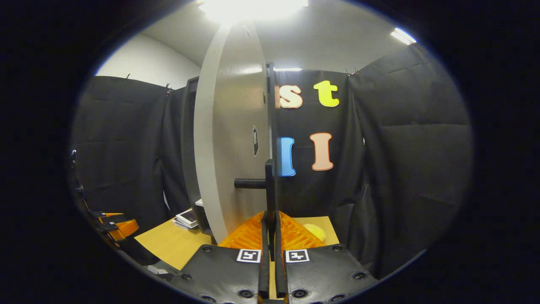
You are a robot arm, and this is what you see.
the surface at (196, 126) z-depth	9.6 cm.
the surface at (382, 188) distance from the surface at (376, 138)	36.5 cm.
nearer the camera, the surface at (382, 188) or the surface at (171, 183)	The surface at (382, 188).
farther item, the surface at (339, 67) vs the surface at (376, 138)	The surface at (339, 67).
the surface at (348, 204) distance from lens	86.5 cm.
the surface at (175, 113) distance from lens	97.2 cm.
